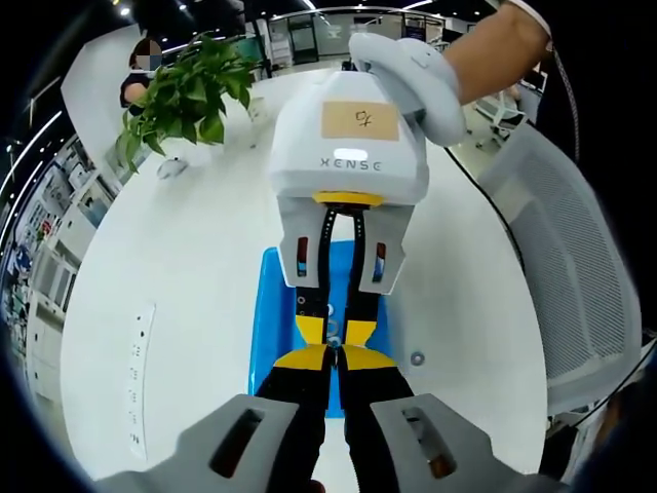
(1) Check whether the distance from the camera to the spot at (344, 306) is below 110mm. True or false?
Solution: False.
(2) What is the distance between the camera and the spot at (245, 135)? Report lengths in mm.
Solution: Around 540mm.
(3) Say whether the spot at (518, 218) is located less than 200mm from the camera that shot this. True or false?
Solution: False.
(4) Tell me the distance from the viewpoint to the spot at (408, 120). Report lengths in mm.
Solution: Around 77mm.
